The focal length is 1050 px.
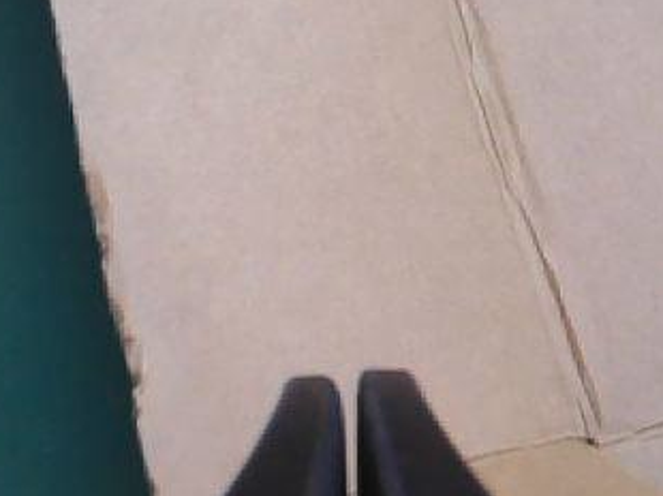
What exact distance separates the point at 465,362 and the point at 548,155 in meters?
0.058

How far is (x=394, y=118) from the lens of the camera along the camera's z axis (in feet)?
0.847

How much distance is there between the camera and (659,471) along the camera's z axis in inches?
9.04

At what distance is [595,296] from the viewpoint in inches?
9.65

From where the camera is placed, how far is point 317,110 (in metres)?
0.255

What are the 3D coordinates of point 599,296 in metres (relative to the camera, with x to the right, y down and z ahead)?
(0.062, 0.011, 0.245)

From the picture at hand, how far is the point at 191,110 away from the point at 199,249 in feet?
0.114

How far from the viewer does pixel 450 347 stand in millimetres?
238

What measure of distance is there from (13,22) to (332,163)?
97 millimetres

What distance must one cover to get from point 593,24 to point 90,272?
142 millimetres

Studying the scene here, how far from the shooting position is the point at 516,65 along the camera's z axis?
10.54 inches

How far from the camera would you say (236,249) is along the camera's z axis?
0.238 meters

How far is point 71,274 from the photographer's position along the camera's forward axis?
0.824ft

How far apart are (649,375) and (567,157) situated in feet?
0.183

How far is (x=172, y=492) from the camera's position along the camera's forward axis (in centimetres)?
21.7

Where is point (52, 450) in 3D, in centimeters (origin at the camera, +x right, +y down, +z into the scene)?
(-6.1, 4.4, 23.6)

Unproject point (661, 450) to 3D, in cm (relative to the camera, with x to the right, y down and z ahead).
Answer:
(7.1, 4.3, 23.2)

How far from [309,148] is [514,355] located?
0.222ft
